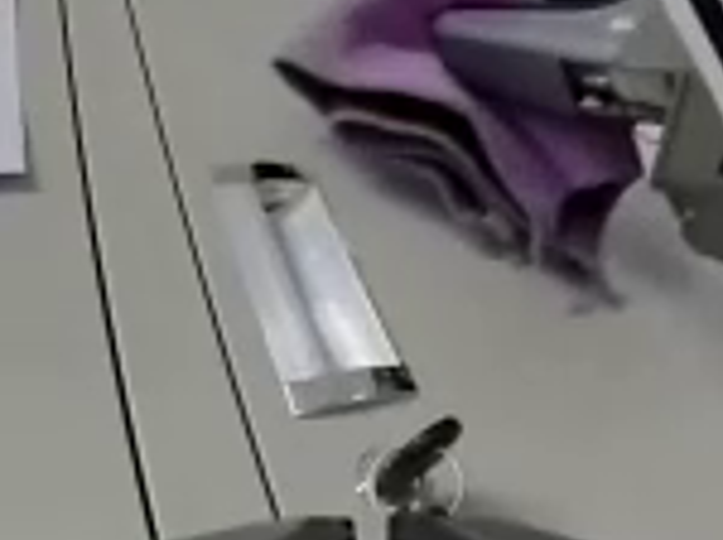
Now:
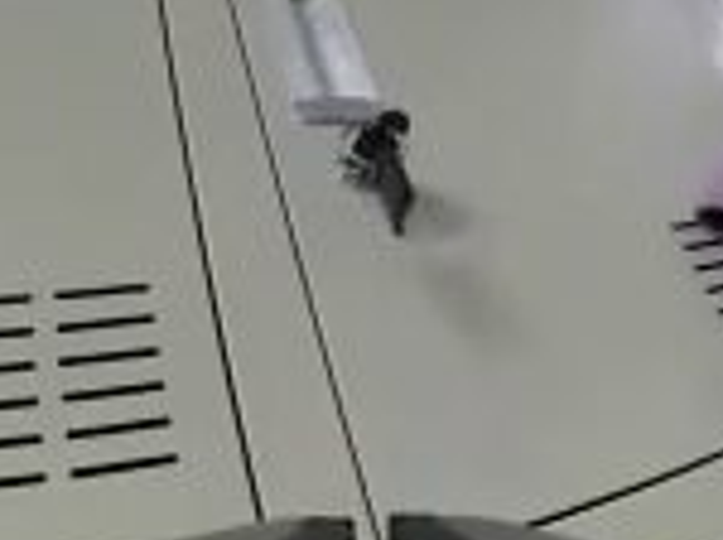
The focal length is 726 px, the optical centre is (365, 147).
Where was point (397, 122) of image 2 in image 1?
[444, 431]
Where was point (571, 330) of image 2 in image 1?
out of view
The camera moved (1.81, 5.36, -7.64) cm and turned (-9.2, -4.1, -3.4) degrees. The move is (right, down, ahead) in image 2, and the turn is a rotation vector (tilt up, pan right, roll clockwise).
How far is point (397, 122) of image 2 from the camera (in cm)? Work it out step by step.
In image 1: (444, 431)
Lens distortion: too large to triangulate
Depth by eye ≈ 26.2 cm
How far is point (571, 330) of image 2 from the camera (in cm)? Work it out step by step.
In image 1: out of view, so can't triangulate
Depth by eye ≈ 26.4 cm
